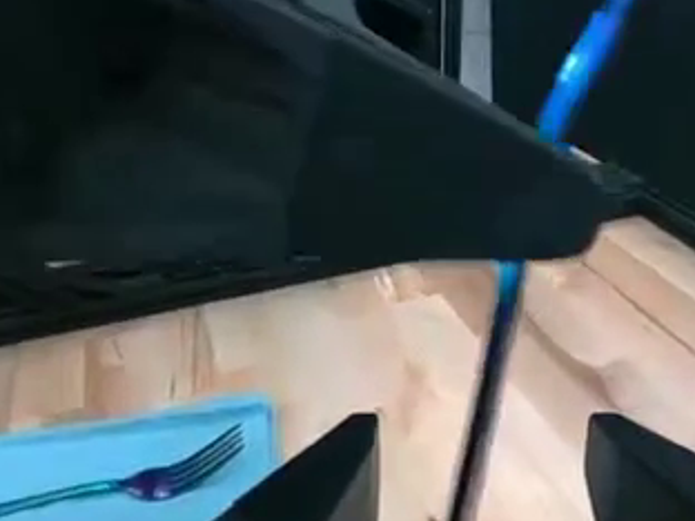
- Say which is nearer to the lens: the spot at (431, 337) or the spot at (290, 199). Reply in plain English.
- Out of the spot at (431, 337) and the spot at (290, 199), closest to the camera is the spot at (290, 199).
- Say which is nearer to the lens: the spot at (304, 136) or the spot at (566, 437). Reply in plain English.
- Out of the spot at (304, 136) and the spot at (566, 437), closest to the camera is the spot at (304, 136).
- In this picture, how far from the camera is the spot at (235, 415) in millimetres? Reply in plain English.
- From the lens, the spot at (235, 415) is about 443 millimetres away.
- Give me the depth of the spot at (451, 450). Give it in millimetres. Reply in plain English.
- The range from the camera to the spot at (451, 450) is 411 millimetres.
